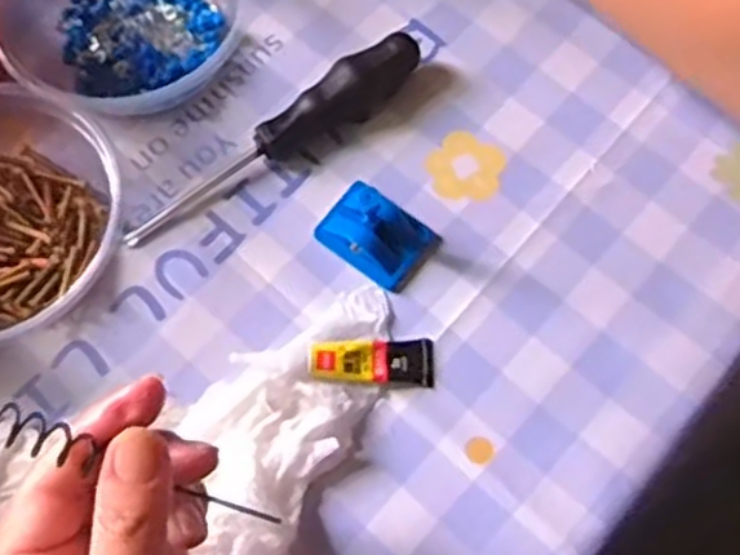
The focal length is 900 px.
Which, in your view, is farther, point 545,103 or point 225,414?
point 545,103

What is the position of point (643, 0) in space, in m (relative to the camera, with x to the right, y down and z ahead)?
(0.114, -0.115, 0.370)

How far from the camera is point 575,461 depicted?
1.234 feet

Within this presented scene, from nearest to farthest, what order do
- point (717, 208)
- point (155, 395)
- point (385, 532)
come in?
point (155, 395)
point (385, 532)
point (717, 208)

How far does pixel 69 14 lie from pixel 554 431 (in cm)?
30.2

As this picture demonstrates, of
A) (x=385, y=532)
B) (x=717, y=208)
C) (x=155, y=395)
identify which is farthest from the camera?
(x=717, y=208)

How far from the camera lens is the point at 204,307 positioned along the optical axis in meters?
0.402

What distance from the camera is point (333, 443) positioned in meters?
0.369

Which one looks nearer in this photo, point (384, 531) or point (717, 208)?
point (384, 531)

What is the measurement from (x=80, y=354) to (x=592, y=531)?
0.229 metres

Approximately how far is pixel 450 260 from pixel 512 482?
10.0cm

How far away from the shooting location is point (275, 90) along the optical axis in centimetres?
43.6

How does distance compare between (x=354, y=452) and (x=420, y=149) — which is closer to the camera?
(x=354, y=452)

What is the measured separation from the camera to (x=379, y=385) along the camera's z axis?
0.385 meters

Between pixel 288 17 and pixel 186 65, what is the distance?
0.058m

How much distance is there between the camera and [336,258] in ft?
1.335

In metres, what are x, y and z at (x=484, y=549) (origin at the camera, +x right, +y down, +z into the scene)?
(0.046, 0.108, 0.366)

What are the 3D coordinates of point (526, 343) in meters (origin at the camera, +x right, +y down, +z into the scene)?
(0.068, 0.029, 0.393)

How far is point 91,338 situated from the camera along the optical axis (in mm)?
401

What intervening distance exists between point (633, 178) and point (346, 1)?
167 mm

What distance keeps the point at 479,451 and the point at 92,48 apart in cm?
26.3

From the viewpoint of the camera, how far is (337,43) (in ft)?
1.457

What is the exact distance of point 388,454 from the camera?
37.9 centimetres
